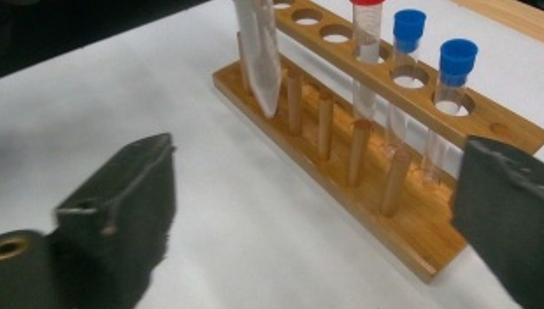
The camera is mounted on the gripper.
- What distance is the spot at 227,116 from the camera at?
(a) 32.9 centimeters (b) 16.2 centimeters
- a
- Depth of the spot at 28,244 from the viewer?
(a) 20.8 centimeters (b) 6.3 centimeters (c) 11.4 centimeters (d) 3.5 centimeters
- b
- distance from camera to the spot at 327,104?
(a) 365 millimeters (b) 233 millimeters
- b
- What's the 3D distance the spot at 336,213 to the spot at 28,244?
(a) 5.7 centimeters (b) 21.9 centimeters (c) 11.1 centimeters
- b
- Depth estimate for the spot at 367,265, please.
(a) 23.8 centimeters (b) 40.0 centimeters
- a
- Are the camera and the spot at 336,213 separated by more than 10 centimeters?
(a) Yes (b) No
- a
